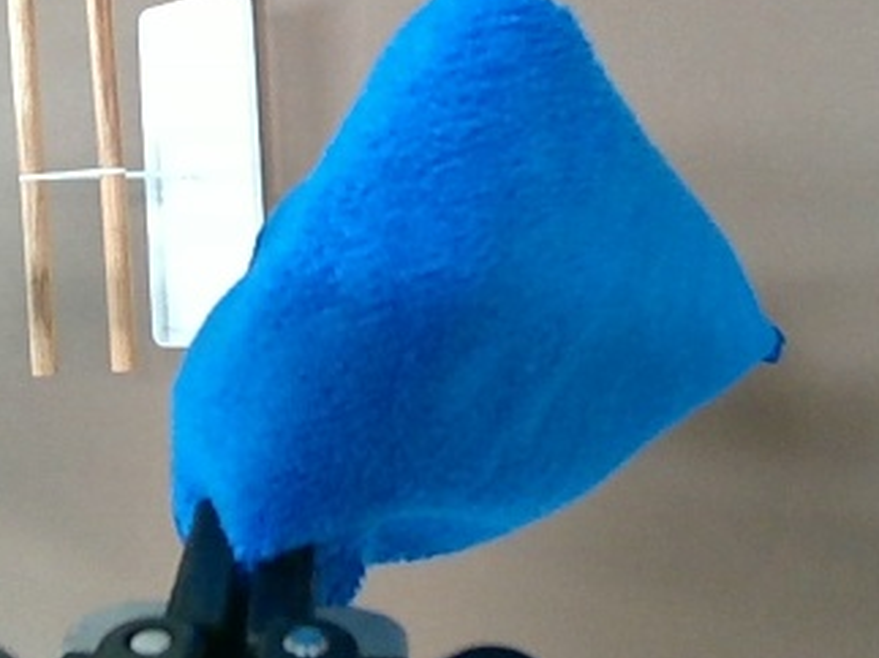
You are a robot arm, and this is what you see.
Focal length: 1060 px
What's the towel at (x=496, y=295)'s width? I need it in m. approximately 0.081m
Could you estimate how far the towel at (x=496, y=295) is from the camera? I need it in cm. approximately 13.8cm
